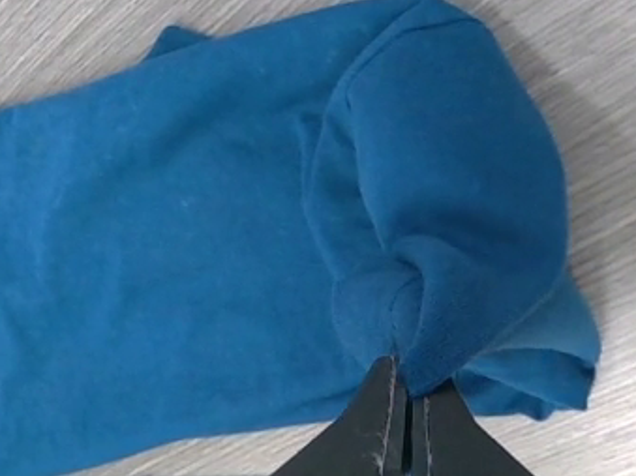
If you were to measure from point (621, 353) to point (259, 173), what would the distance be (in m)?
0.15

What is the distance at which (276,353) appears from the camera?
12.08 inches

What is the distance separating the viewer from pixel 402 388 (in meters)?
0.12

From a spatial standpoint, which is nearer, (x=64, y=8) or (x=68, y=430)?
(x=64, y=8)

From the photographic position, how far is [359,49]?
264 millimetres

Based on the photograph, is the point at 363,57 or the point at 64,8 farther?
the point at 64,8

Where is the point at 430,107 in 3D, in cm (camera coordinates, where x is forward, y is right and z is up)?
(22.0, 3.4, 3.9)

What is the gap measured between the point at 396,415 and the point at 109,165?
244mm

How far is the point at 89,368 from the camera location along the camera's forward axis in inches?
14.16

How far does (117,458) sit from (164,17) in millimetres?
204

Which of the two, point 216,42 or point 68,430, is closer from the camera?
point 216,42

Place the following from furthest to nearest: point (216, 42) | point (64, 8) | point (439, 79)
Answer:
point (64, 8), point (216, 42), point (439, 79)

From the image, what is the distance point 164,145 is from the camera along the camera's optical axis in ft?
1.02

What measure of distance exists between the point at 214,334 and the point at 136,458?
0.311 feet

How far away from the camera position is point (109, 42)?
1.097 feet

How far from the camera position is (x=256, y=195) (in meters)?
0.30

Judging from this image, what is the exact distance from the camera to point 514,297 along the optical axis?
0.17 m

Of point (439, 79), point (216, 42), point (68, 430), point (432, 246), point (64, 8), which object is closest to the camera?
point (432, 246)

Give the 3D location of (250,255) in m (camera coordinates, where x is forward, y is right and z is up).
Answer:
(0.307, -0.027, -0.008)

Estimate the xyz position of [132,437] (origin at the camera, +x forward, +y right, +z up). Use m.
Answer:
(0.356, -0.087, -0.095)

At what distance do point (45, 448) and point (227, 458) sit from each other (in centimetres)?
10.2

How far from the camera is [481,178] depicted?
19.8 cm

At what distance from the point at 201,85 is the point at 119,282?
0.10 meters
